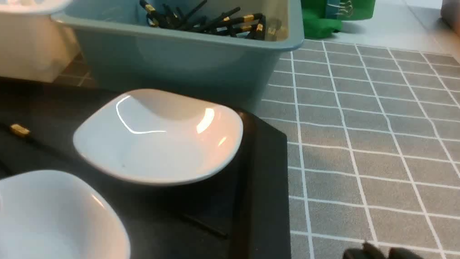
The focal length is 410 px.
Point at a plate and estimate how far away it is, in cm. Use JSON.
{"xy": [160, 139], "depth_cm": 37.5}
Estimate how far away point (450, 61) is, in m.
0.608
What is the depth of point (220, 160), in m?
0.318
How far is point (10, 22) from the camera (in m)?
0.377
